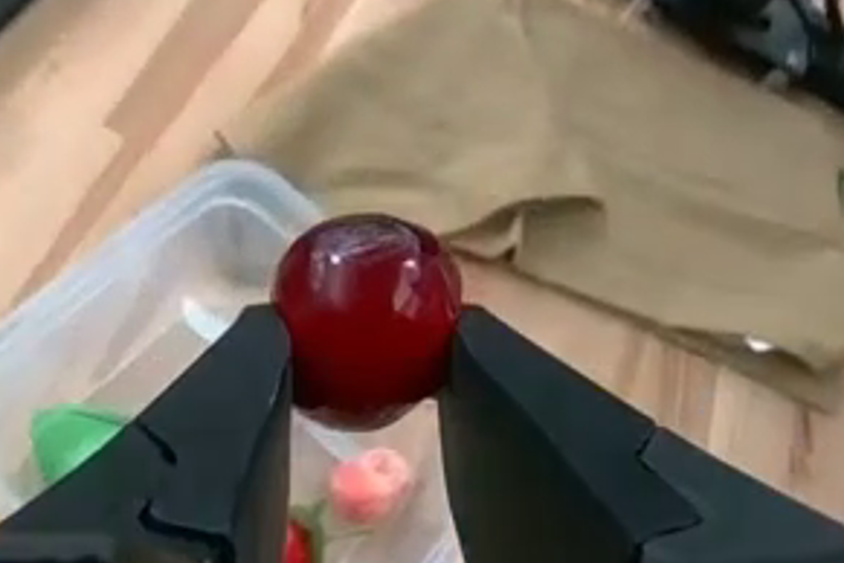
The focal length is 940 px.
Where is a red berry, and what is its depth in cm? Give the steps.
Pixel: (369, 314)
Endpoints: (366, 216), (366, 428)
Size in pixels = 428 − 216 = 212 px
Real size ≈ 2.3 cm
Depth = focal length × real size ÷ size in pixels = 940 × 2.3 ÷ 212 = 10.2 cm
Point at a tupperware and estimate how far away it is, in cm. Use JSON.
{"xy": [120, 384], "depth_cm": 38.8}
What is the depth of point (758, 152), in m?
0.60
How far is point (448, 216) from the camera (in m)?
0.48
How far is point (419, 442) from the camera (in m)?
0.41
